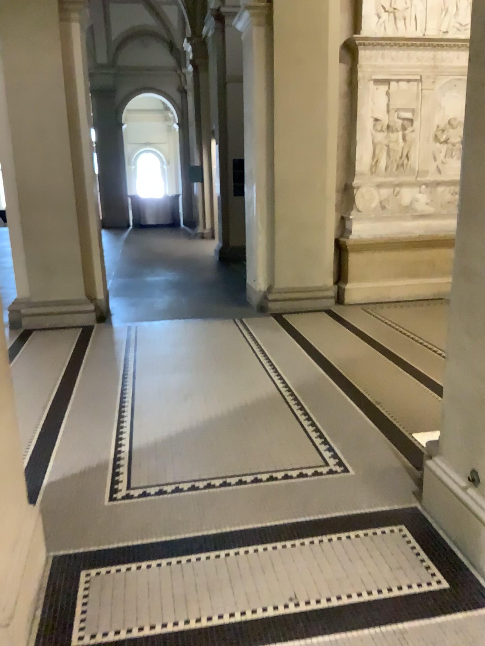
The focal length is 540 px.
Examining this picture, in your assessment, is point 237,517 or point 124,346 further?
point 124,346

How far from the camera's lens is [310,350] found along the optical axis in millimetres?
4707

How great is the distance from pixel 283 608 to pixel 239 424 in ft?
4.92

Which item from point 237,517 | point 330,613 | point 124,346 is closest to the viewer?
point 330,613

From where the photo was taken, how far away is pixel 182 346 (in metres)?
4.88

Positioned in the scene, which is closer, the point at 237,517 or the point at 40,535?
the point at 40,535

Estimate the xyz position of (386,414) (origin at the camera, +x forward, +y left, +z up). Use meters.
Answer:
(3.46, -0.92, -0.63)

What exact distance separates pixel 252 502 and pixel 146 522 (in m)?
0.50

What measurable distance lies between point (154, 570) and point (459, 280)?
5.37 feet

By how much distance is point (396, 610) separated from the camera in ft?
6.25

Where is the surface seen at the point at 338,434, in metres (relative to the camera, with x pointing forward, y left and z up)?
(3.20, -0.57, -0.70)

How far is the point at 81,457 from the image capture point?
9.87 ft

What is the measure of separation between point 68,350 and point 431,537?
11.9 ft

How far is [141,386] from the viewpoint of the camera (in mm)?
4004

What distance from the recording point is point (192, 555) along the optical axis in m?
2.21

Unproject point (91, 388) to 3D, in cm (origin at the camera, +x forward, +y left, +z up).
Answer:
(399, 111, -54)

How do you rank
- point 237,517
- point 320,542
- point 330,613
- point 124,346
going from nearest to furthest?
point 330,613
point 320,542
point 237,517
point 124,346

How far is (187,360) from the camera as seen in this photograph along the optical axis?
177 inches

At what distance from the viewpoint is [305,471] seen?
2.81 metres

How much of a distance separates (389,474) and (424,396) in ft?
3.67

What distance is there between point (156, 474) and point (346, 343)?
255cm

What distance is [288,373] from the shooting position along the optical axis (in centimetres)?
420

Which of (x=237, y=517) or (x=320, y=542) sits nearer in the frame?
(x=320, y=542)
